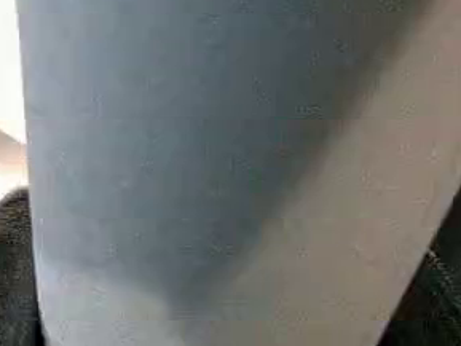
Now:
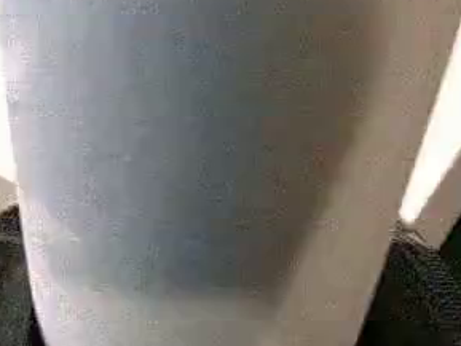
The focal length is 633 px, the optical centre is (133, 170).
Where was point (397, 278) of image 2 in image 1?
on the gripper
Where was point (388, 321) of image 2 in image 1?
on the gripper
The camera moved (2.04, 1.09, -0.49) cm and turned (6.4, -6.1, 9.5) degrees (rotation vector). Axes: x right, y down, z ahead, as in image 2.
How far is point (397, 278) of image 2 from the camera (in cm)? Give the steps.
In image 1: it moves with the camera, so can't triangulate
Depth ≈ 7.6 cm
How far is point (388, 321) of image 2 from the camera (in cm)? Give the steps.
In image 1: it moves with the camera, so can't triangulate
Depth ≈ 7.2 cm
